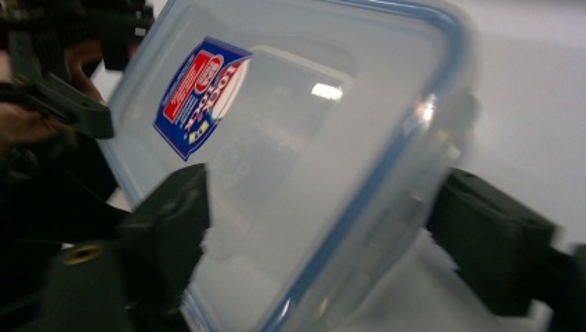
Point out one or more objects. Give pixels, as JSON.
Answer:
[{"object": "container", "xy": [297, 139]}]

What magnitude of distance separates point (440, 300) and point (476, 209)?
0.224 ft

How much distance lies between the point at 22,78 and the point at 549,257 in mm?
247

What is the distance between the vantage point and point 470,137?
0.441 feet

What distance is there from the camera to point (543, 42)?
13.2 centimetres

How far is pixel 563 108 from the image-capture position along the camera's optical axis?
0.394 ft

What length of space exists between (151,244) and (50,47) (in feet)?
0.714

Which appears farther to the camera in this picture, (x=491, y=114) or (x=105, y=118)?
(x=105, y=118)

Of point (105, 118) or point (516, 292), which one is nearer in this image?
point (516, 292)

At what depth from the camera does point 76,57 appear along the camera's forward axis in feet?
0.749

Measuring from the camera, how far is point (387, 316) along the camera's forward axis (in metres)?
0.130

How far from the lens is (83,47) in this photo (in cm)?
22.4

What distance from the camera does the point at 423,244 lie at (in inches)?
5.17

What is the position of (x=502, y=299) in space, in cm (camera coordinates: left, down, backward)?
(-4.9, 3.1, -6.9)

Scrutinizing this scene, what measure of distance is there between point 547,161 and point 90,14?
28.2 cm

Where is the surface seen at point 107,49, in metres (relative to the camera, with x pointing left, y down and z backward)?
(0.141, -0.090, -0.227)

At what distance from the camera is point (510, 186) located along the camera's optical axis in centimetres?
12.1

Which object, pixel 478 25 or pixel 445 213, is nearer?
pixel 445 213
